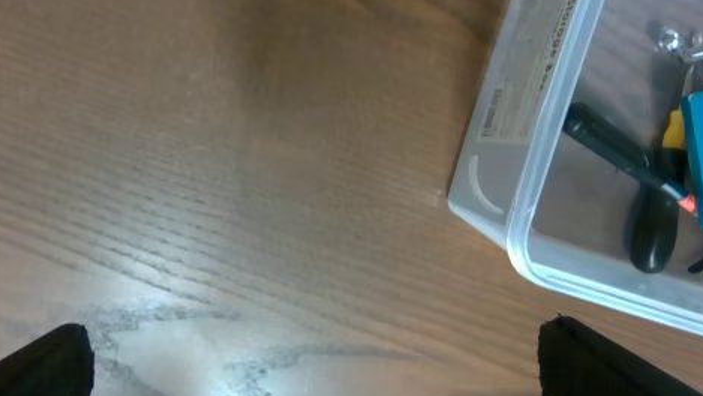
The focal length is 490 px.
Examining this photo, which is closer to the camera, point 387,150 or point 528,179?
point 528,179

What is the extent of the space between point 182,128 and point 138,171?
3.2 centimetres

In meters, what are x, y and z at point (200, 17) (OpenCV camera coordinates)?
(-0.079, -0.095, 0.247)

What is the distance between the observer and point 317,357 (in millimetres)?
289

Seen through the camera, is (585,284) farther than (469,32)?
No

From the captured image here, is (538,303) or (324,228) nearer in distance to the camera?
(324,228)

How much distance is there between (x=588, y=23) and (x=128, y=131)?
8.64 inches

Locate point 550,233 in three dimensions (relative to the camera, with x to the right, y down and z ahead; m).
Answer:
(0.123, 0.022, 0.307)

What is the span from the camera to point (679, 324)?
0.709ft

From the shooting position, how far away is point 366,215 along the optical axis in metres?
0.282

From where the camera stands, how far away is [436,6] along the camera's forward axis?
0.271 metres

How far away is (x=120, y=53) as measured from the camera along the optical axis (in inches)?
9.52

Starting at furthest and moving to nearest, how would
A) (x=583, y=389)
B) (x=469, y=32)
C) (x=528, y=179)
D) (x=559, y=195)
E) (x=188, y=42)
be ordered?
(x=559, y=195) → (x=469, y=32) → (x=188, y=42) → (x=528, y=179) → (x=583, y=389)

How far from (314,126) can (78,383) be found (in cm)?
19.7

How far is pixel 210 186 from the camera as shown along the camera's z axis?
0.857 ft

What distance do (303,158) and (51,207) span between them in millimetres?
134

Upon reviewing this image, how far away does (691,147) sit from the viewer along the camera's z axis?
0.279 meters

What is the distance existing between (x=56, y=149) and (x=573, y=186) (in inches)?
11.65

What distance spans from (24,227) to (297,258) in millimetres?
144

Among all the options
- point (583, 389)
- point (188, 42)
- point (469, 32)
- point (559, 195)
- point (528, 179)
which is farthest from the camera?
point (559, 195)

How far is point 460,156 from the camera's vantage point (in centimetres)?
28.5

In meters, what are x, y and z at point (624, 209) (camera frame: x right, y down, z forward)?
(0.173, 0.007, 0.315)

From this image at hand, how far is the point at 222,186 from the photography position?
26.3cm
